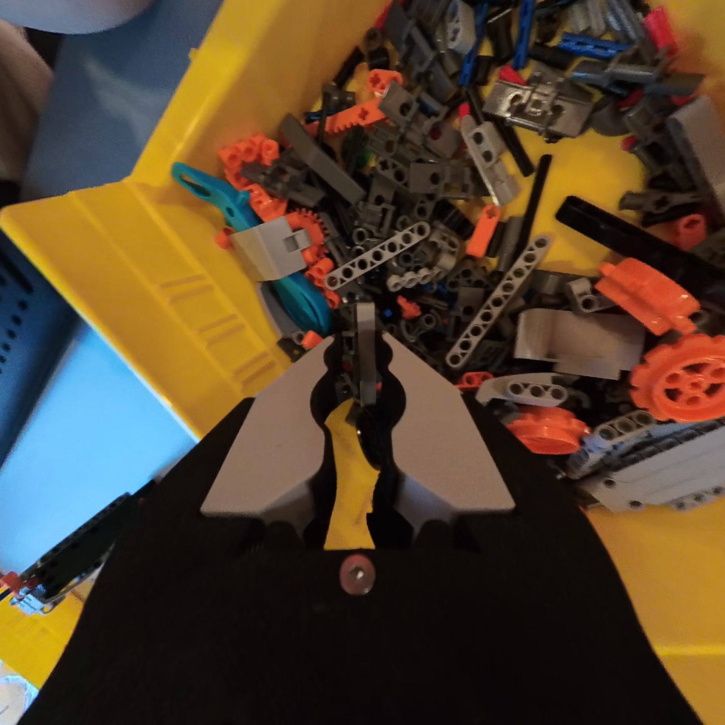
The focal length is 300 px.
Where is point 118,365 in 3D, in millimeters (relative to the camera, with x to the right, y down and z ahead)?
(-218, 3, 272)

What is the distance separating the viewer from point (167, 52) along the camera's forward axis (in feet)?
0.52

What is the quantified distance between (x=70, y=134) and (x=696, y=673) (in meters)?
0.41

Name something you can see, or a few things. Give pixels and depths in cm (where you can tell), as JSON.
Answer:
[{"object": "black tyre", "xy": [377, 435]}, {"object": "yellow bin", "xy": [165, 274], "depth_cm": 13.1}, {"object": "grey beam", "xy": [365, 353], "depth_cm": 14.4}]

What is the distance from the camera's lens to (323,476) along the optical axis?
0.07 metres

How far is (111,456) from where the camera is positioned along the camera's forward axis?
337 millimetres

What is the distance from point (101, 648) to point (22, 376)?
37.1 cm

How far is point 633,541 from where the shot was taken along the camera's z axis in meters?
0.15

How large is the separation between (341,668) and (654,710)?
0.04 meters

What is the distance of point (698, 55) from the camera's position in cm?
9.8

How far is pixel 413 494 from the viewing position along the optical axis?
0.225ft

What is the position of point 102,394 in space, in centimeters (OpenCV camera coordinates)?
(-25.3, 3.1, 29.6)

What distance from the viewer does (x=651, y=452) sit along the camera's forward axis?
0.15 metres

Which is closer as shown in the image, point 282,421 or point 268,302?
point 282,421

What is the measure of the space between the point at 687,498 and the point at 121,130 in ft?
1.20

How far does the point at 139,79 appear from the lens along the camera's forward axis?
168 mm

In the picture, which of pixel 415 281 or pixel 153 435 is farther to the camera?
pixel 153 435

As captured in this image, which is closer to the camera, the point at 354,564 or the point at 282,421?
the point at 354,564
